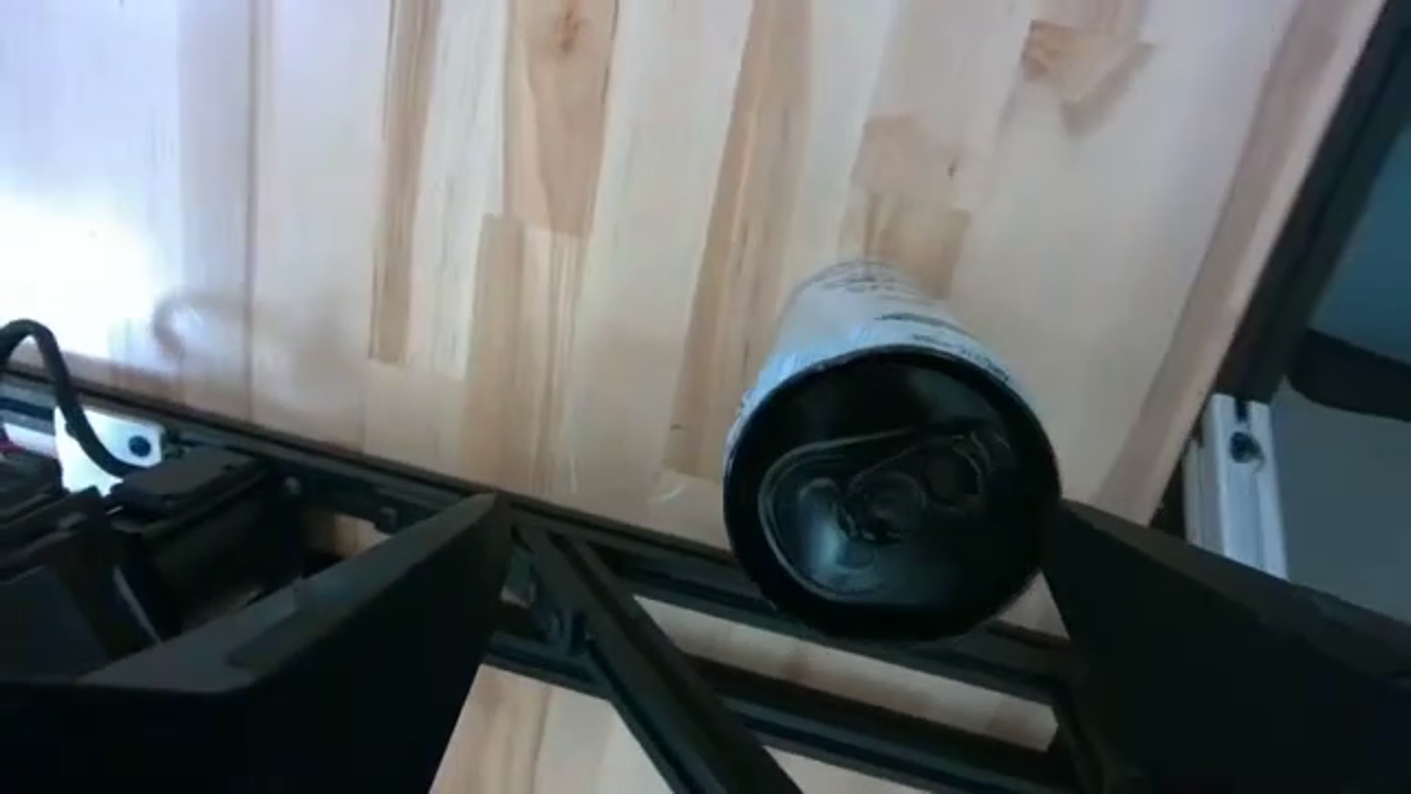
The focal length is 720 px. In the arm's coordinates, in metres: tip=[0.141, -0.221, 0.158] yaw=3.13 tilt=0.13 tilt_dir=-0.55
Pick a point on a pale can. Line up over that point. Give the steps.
Pale can: pixel (894, 497)
Spot straight below the gripper: (779, 501)
Gap right in the image ≈ 0.018 m
Gap up in the image ≈ 0.001 m
Image right, in the arm's axes = (cos(yaw), sin(yaw)) = (cos(3.13), sin(3.13)) = (-1.000, 0.012)
Image up, in the arm's axes = (-sin(yaw), cos(yaw)) = (-0.012, -1.000)
Move = gap right × image right + gap up × image up = 0.018 × (-1.000, 0.012) + 0.001 × (-0.012, -1.000) = (-0.018, -0.001) m
Goal = tip + move = (0.141, -0.221) + (-0.018, -0.001) = (0.123, -0.222) m
Distance to move = √((-0.018)² + (-0.001)²) = 0.018 m
Lined up to begin with (within 0.02 m)? 0.018 < 0.02, so yes
